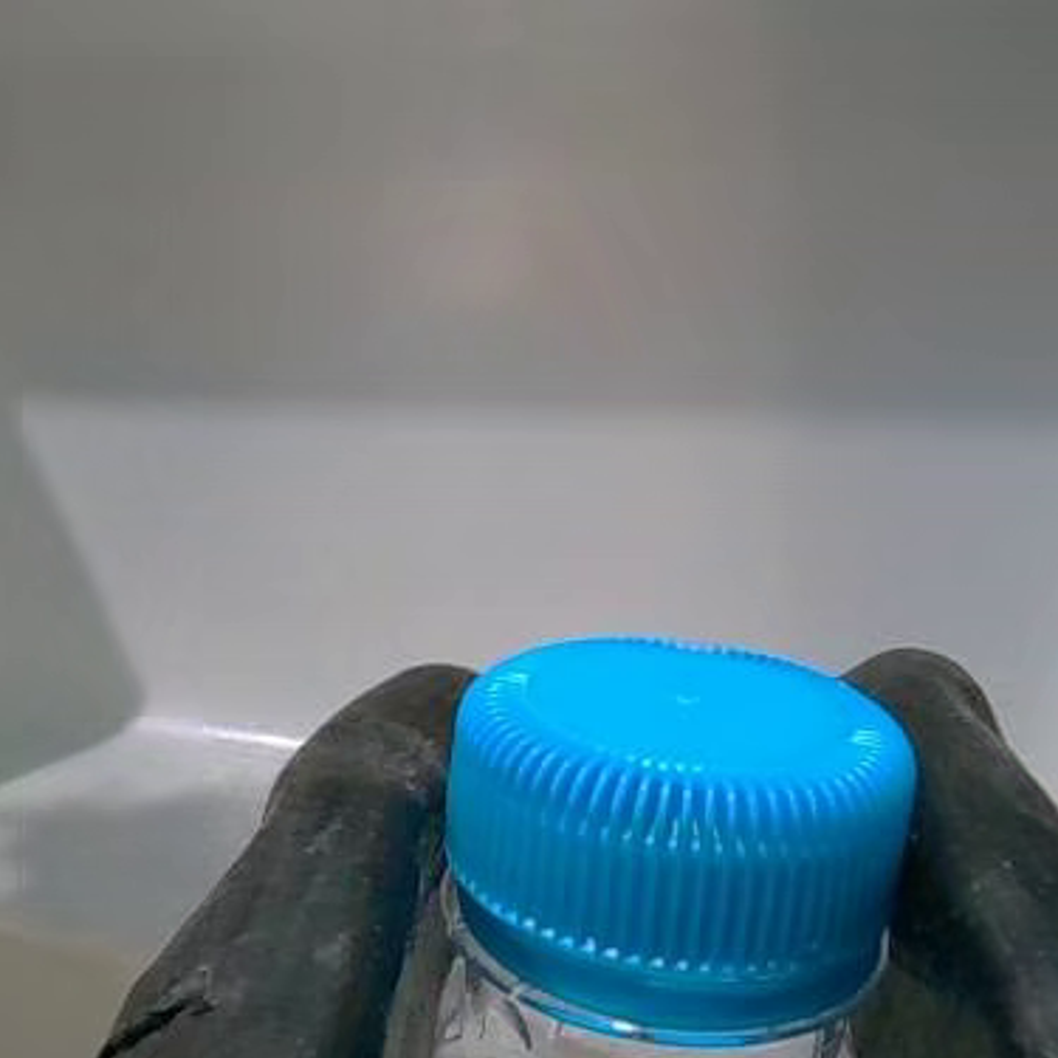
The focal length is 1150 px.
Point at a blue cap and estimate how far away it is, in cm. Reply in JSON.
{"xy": [681, 816], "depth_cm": 6.5}
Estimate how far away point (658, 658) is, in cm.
8.2
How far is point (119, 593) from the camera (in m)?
0.30
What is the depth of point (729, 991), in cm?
6.7
